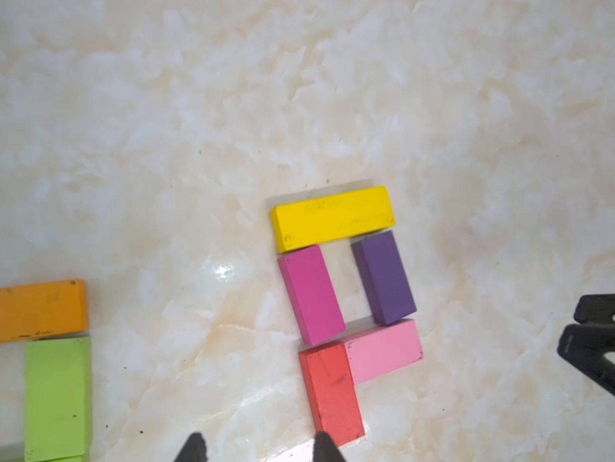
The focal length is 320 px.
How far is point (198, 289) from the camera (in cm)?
21.3
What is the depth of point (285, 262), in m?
0.214
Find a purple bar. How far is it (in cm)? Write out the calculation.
Location: (376, 255)
Opposite edges: (370, 236), (397, 320)
Apparent span = √((397 - 370)² + (320 - 236)²) = 88 px
Physical span ≈ 6.1 cm
Depth = focal length · physical span / apparent span = 320 · 6.1 / 88 = 22.2 cm
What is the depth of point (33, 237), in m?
0.192
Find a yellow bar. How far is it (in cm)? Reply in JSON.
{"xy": [332, 217], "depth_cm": 22.5}
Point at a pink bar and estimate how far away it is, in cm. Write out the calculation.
Location: (317, 310)
Opposite edges: (297, 251), (326, 340)
Apparent span = √((326 - 297)² + (340 - 251)²) = 94 px
Physical span ≈ 6.1 cm
Depth = focal length · physical span / apparent span = 320 · 6.1 / 94 = 20.8 cm
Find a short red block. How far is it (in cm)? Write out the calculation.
Location: (332, 402)
Opposite edges: (309, 400), (354, 390)
Apparent span = √((354 - 309)² + (400 - 390)²) = 46 px
Physical span ≈ 3.2 cm
Depth = focal length · physical span / apparent span = 320 · 3.2 / 46 = 22.3 cm
